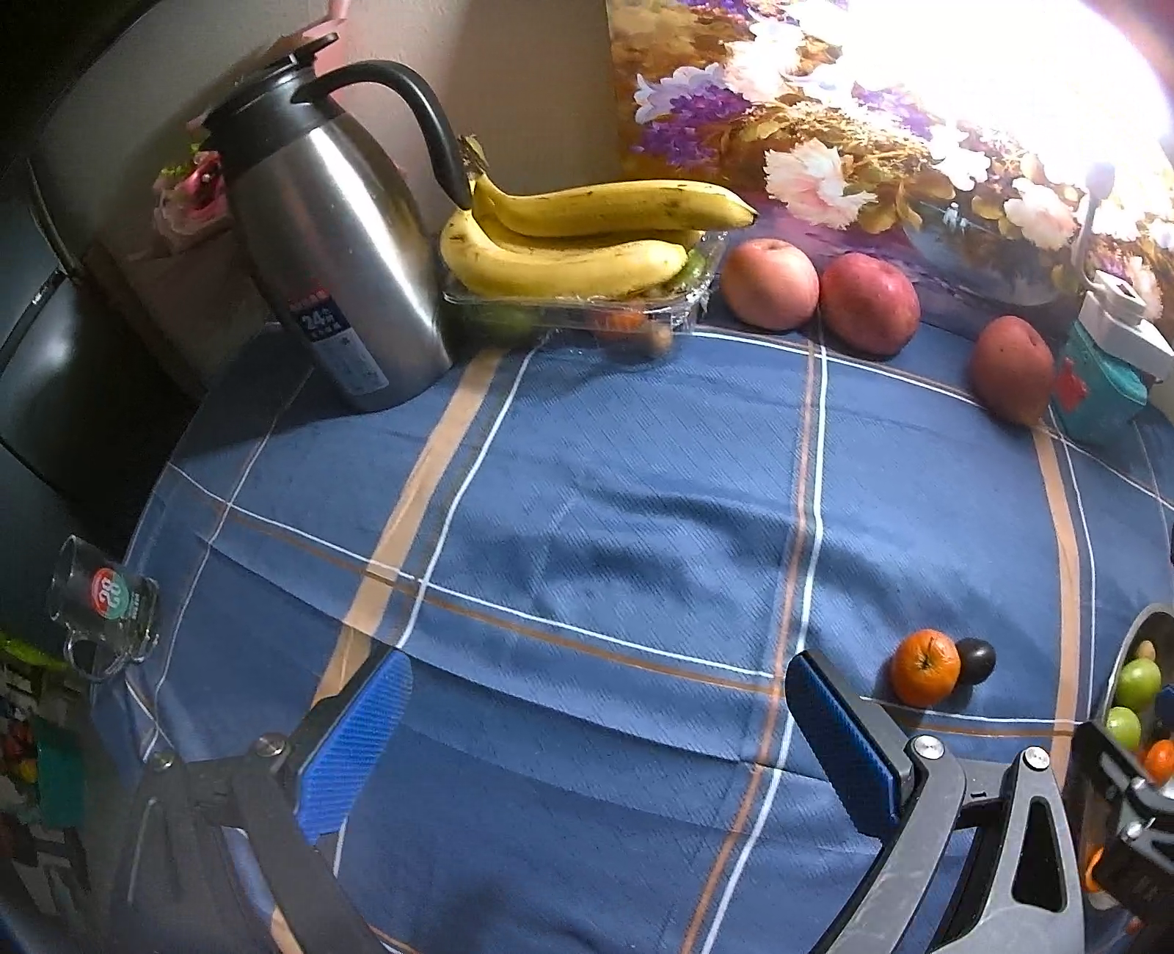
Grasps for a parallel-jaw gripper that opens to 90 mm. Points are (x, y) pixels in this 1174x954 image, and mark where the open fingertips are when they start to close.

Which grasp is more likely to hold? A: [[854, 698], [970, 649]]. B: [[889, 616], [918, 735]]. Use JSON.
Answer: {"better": "B", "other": "blocked"}

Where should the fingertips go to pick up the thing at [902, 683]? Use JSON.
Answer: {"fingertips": [[907, 616], [925, 727]]}

